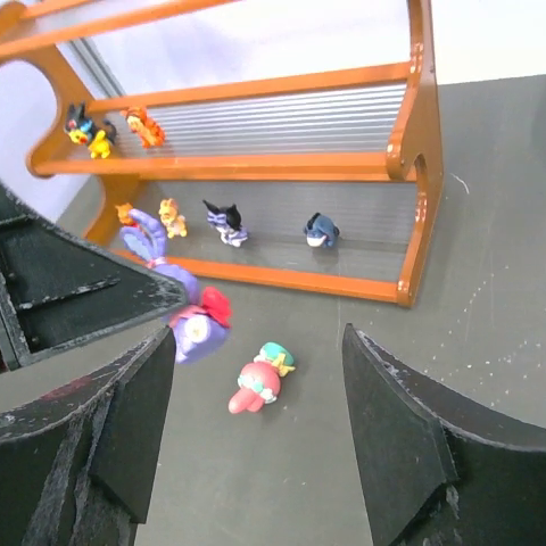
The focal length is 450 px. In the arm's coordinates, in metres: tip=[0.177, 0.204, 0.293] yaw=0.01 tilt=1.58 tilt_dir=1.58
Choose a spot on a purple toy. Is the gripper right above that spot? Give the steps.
Purple toy: pixel (199, 327)
Going straight down, the gripper lands at: (387, 517)
Gap right in the picture ≈ -0.052 m
Gap up in the picture ≈ 0.046 m
Picture right, in the arm's axes = (cos(yaw), sin(yaw)) = (cos(0.01), sin(0.01)) = (1.000, 0.010)
Picture up, in the arm's axes = (-sin(yaw), cos(yaw)) = (-0.010, 1.000)
Move = gap right × picture right + gap up × picture up = -0.052 × (1.000, 0.010) + 0.046 × (-0.010, 1.000) = (-0.052, 0.045) m
Target = tip + move = (0.177, 0.204) + (-0.052, 0.045) = (0.125, 0.249) m
Length of the move = √((-0.052)² + 0.045²) = 0.069 m
Lined up (within 0.02 m)? 0.069 ≥ 0.02, so no
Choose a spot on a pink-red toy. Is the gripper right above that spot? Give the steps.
Pink-red toy: pixel (258, 381)
Going straight down, the gripper lands at: (387, 517)
Gap right in the picture ≈ -0.095 m
Gap up in the picture ≈ 0.115 m
Picture right, in the arm's axes = (cos(yaw), sin(yaw)) = (cos(0.01), sin(0.01)) = (1.000, 0.010)
Picture up, in the arm's axes = (-sin(yaw), cos(yaw)) = (-0.010, 1.000)
Move = gap right × picture right + gap up × picture up = -0.095 × (1.000, 0.010) + 0.115 × (-0.010, 1.000) = (-0.096, 0.114) m
Target = tip + move = (0.177, 0.204) + (-0.096, 0.114) = (0.081, 0.318) m
Length of the move = √((-0.096)² + 0.114²) = 0.149 m
Lined up (within 0.02 m)? 0.149 ≥ 0.02, so no
